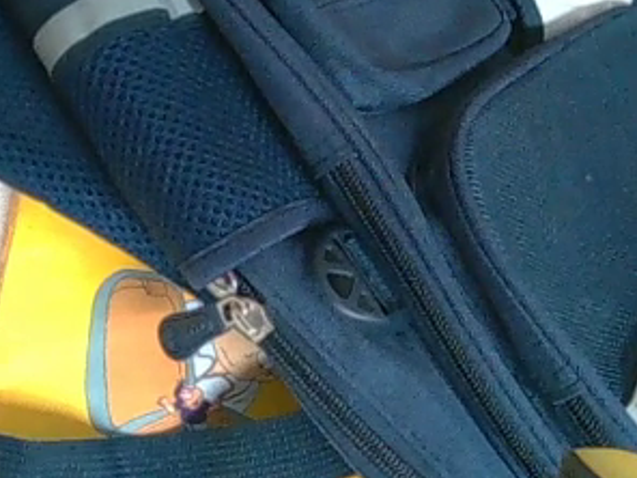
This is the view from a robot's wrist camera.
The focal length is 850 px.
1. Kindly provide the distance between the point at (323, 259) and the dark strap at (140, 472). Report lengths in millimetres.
Around 88 mm, point to point.
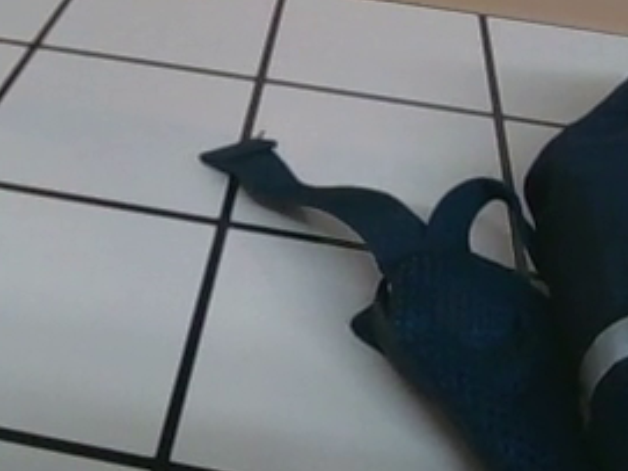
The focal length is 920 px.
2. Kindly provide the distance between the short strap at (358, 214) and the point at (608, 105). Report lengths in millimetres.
Around 89 mm, point to point.
